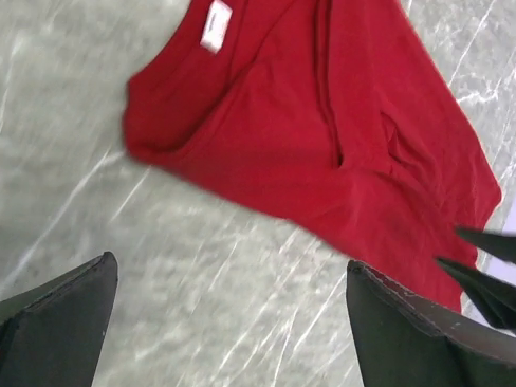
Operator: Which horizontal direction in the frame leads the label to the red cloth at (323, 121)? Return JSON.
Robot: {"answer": "right"}
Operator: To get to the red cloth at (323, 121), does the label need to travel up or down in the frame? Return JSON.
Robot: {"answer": "down"}
